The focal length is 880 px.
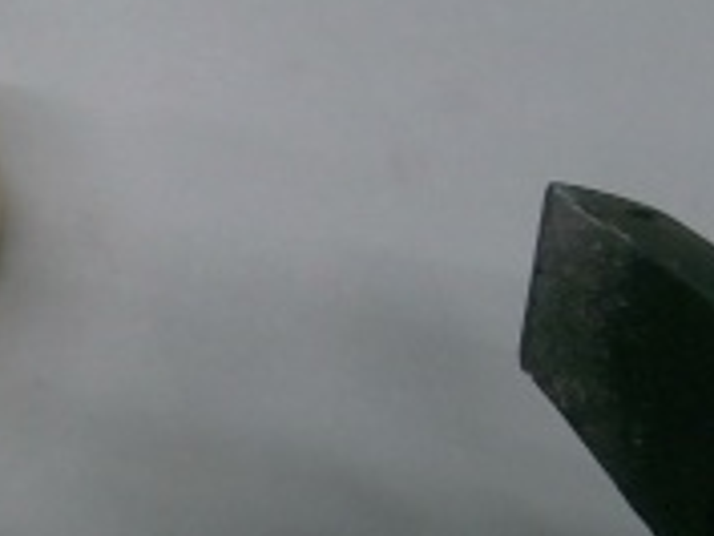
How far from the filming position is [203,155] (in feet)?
0.523

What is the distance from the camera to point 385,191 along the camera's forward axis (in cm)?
16.0

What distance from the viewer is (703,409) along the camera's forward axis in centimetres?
8.3

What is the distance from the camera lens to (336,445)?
0.135m

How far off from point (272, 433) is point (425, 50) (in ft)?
0.280

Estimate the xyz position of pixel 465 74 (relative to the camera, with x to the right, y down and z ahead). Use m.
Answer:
(0.020, -0.038, 0.176)

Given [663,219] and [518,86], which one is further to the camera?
[518,86]

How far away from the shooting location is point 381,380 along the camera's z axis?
141 mm

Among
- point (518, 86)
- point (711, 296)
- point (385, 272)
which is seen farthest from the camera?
point (518, 86)

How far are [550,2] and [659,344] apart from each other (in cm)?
11.9

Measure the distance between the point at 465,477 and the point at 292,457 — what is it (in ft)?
0.082

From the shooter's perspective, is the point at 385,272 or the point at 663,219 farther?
the point at 385,272

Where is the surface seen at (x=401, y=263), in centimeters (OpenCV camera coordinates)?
(0.7, -0.1, 15.2)

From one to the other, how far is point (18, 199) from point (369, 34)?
7.8 centimetres

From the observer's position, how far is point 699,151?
17.2 centimetres

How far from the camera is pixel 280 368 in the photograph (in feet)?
0.458

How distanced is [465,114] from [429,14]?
1.07 inches

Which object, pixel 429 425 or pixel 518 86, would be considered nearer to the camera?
pixel 429 425

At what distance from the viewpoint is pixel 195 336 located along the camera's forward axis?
0.141 metres

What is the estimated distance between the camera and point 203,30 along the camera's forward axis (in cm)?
17.6

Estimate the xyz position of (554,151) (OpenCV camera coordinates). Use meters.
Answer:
(0.035, -0.021, 0.168)

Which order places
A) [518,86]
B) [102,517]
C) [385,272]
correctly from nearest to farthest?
1. [102,517]
2. [385,272]
3. [518,86]

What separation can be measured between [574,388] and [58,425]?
7.5cm
